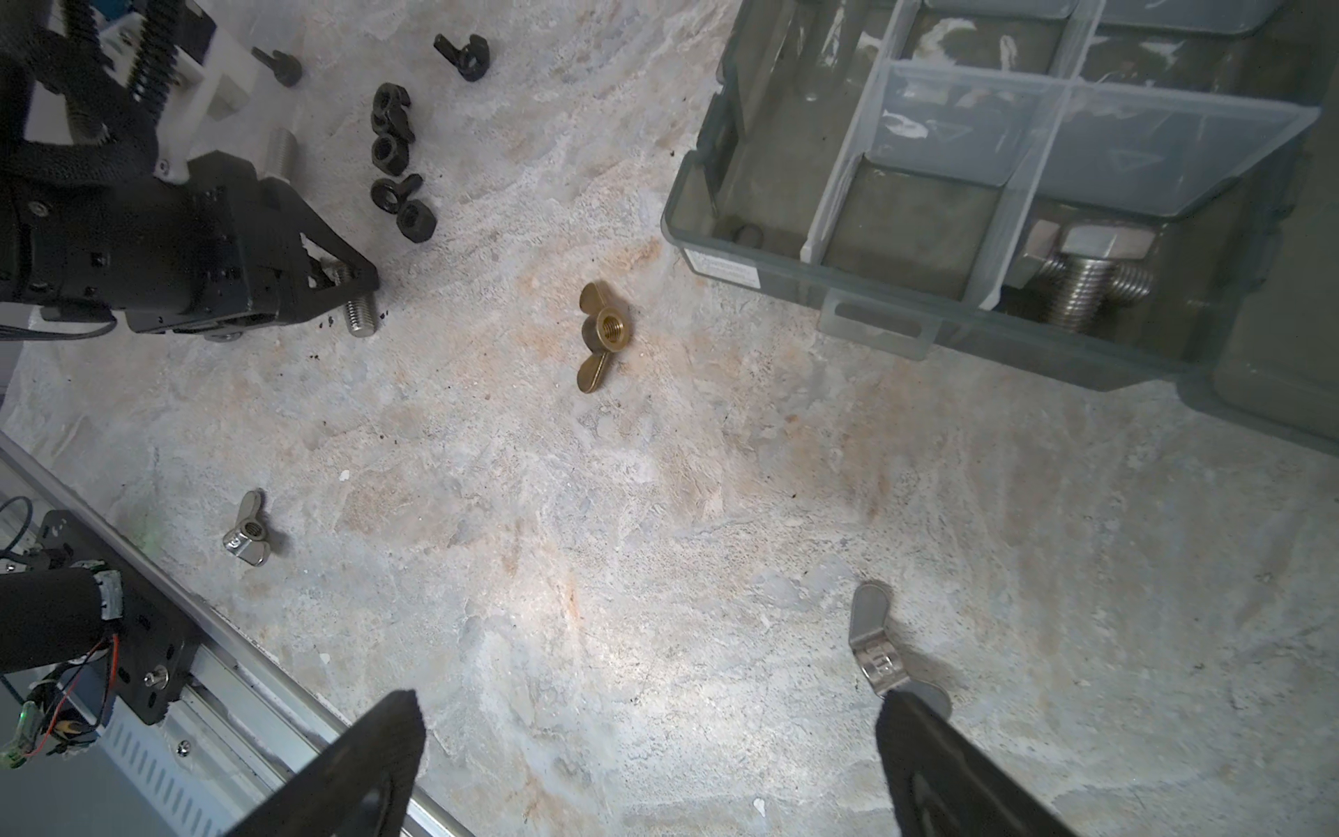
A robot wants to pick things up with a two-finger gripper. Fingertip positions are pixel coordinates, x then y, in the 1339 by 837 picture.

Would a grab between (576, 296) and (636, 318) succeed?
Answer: No

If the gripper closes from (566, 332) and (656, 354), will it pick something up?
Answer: Yes

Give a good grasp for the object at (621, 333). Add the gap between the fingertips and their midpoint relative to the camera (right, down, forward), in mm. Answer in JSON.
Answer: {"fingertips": [[556, 325], [660, 370]], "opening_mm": 68, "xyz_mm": [-23, -51, 257]}

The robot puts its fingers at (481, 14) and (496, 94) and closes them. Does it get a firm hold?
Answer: Yes

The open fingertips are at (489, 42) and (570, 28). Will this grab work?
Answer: No

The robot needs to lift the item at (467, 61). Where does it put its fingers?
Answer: [[434, 66], [510, 54]]

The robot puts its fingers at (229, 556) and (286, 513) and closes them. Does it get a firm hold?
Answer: Yes

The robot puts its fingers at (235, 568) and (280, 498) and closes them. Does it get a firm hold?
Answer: Yes

